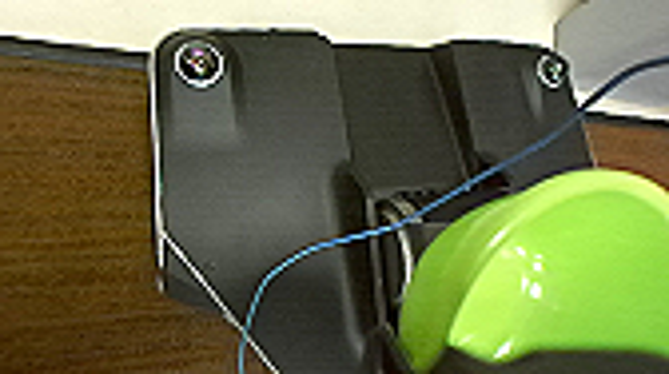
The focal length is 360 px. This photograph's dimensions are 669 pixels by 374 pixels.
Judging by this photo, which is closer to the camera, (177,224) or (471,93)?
(177,224)

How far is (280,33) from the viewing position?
1.536 ft

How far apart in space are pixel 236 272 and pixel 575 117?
45.8 centimetres

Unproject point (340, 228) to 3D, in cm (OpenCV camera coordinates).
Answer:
(0.7, 4.9, 42.2)

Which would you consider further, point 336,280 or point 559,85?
point 559,85

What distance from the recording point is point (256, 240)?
1.322ft

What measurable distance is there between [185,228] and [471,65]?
46.6 centimetres

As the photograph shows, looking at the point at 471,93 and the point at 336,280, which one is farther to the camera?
the point at 471,93

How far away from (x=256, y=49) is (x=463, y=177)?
1.099ft

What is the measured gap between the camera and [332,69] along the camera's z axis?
47.7cm

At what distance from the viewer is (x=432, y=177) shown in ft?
1.69

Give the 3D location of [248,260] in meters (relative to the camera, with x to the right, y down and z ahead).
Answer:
(-0.094, 0.081, 0.396)

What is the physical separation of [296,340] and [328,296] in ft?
0.18

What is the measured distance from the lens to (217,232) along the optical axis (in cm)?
39.7

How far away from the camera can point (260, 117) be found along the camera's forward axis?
439 mm

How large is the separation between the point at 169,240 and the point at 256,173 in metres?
0.12

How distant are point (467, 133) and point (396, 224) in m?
0.24

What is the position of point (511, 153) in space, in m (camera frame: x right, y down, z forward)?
(0.264, -0.051, 0.538)

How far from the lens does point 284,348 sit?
38.2 centimetres

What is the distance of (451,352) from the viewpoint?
124 millimetres

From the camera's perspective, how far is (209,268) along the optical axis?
15.19 inches
